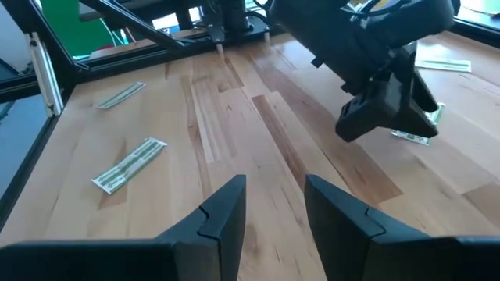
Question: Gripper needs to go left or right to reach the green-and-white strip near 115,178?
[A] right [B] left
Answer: [B]

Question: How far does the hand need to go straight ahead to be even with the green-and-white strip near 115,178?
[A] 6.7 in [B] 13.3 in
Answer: [A]

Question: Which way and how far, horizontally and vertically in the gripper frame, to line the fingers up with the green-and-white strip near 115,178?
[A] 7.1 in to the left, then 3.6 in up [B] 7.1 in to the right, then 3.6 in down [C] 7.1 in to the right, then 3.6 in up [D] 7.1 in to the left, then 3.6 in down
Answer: [D]

